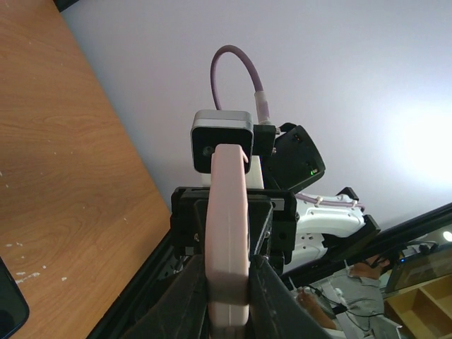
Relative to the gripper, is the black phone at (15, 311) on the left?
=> Yes
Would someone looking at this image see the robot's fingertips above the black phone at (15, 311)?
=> Yes
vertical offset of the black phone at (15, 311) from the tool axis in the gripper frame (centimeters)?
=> 17.7 cm down
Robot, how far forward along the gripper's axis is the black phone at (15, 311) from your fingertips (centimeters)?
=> 12.0 cm
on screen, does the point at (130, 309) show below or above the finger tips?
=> Below
